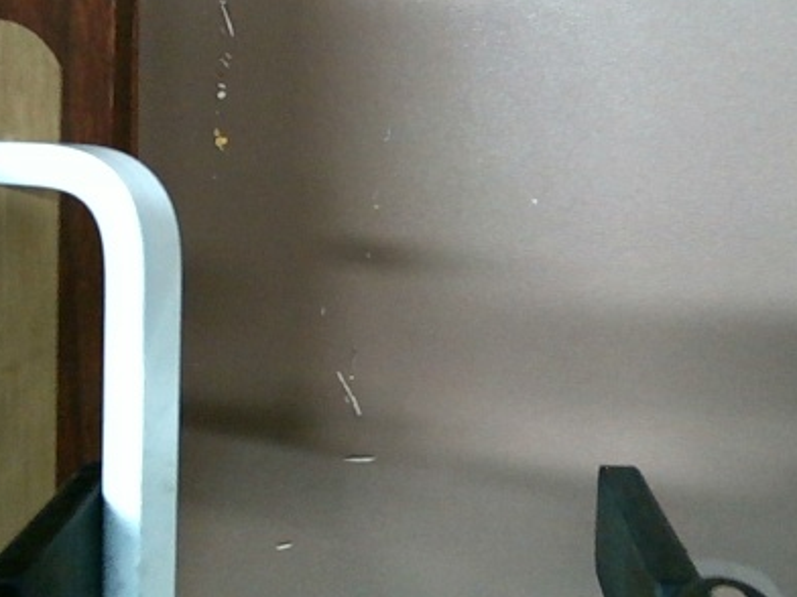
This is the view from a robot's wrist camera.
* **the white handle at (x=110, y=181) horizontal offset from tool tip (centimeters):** 4 to the left
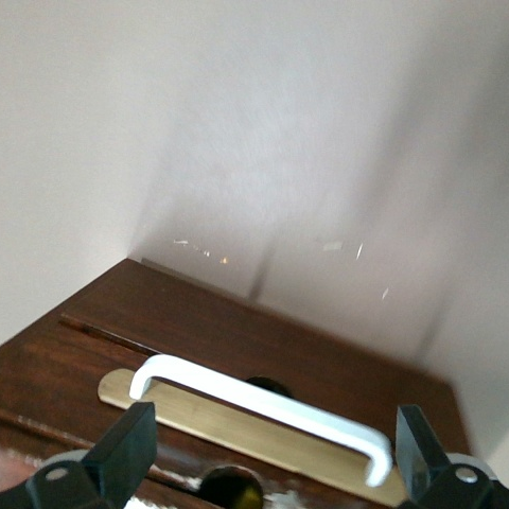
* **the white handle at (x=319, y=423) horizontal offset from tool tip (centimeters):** 2 to the right
